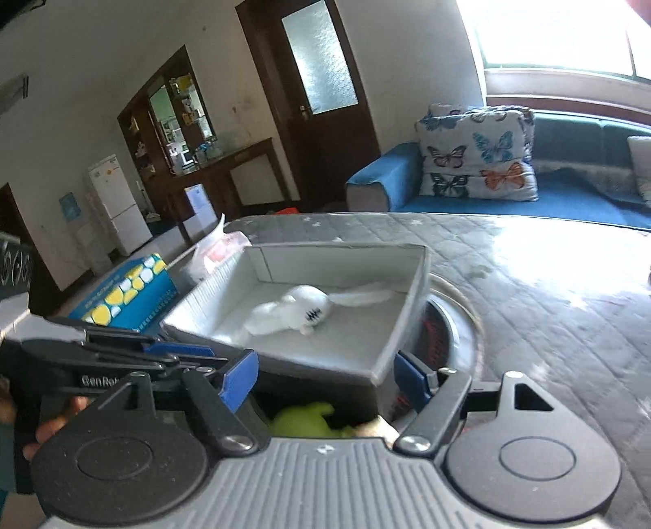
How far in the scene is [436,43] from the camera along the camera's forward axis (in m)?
1.291

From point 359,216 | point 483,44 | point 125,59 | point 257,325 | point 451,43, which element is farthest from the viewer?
point 125,59

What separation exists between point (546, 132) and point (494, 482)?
1794 mm

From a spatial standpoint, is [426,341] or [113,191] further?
[113,191]

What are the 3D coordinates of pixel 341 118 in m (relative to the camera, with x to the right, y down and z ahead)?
(0.128, -1.273, 2.123)

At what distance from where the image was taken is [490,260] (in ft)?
1.230

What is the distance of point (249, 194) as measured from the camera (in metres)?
2.880

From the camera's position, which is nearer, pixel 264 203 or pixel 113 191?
pixel 264 203

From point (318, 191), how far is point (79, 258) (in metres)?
3.544

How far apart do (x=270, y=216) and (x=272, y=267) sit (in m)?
0.378

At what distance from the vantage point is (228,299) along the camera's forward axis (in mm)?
435

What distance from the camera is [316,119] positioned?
2.258 m

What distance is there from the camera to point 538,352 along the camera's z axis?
236 millimetres

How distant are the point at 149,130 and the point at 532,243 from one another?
444.3 centimetres

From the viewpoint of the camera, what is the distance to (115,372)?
11.9 cm

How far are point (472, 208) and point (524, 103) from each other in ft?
3.618

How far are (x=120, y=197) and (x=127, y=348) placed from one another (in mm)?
4270

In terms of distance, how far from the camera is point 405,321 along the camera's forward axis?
0.243 m

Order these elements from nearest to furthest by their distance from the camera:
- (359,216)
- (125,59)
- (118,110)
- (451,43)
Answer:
(359,216)
(451,43)
(125,59)
(118,110)

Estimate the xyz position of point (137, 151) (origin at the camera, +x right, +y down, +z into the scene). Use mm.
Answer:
(-2778, -1914, 3557)

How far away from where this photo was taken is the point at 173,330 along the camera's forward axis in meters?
0.312

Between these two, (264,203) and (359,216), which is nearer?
(359,216)

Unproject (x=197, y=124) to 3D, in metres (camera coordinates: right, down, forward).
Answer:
(-1.413, -1.742, 2.824)
